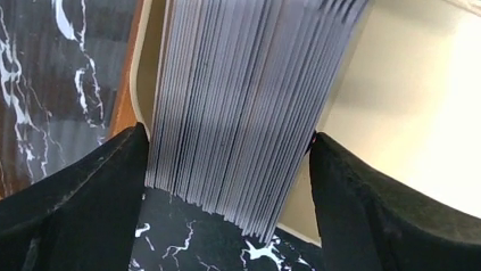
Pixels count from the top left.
Relative to the gripper, the tan dish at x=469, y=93 is on the right.
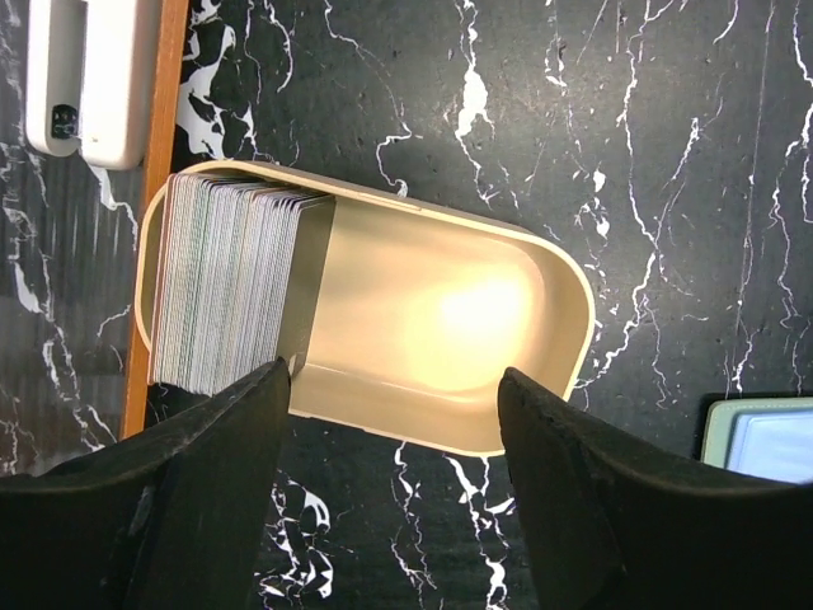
Relative to the gripper, the tan dish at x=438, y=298 is on the right.
